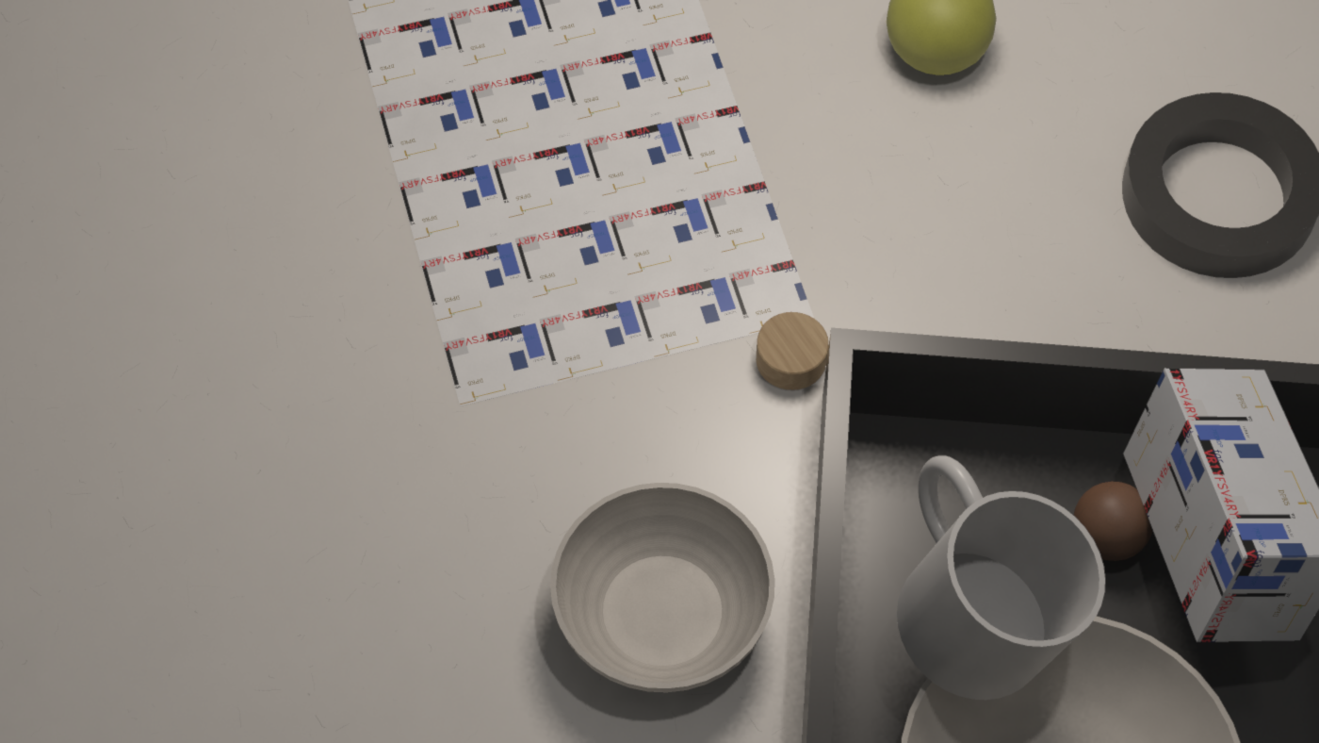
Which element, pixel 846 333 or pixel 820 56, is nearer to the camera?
pixel 846 333

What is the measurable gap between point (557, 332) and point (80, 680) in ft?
1.078

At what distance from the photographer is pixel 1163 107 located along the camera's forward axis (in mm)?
1463

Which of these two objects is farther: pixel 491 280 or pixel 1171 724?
pixel 491 280

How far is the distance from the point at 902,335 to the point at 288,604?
36.2 centimetres

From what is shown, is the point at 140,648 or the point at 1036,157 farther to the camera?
the point at 1036,157

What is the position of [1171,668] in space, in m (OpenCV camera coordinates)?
(0.264, 0.153, 1.271)

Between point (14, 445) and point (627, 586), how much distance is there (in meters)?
0.355

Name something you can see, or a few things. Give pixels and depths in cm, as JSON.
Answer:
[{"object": "mug", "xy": [1003, 580], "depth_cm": 127.8}]

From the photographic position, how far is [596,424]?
1.386m

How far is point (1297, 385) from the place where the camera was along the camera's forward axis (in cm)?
131.7

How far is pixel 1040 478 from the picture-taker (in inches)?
53.82

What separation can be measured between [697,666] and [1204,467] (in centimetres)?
28.4

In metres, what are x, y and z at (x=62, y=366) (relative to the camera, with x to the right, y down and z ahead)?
(-0.340, -0.003, 1.404)

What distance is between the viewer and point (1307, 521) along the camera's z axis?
1.232m

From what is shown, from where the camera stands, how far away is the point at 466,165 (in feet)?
4.824

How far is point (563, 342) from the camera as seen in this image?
141.2 centimetres

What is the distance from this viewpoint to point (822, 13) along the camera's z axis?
152.6 cm
